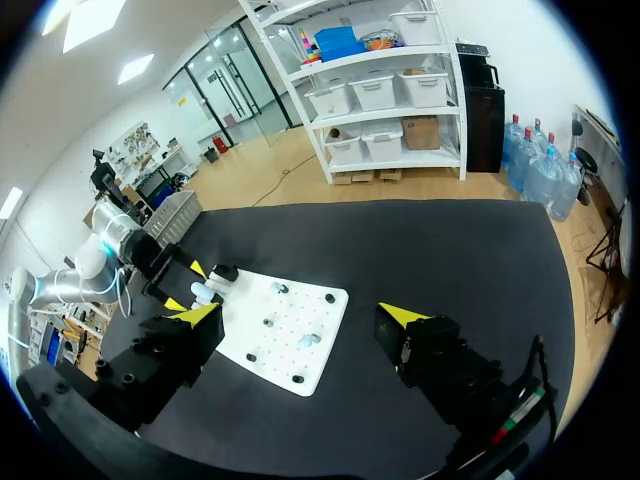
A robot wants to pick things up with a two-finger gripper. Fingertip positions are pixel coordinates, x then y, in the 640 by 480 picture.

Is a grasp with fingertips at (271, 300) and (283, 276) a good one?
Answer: Yes

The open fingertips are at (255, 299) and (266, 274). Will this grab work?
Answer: No

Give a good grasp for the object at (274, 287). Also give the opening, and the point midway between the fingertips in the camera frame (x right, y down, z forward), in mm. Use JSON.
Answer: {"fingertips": [[275, 298], [283, 279]], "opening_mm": 34, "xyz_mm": [-44, 89, 329]}

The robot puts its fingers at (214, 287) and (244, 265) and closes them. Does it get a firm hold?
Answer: No

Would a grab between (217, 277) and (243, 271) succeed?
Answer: Yes

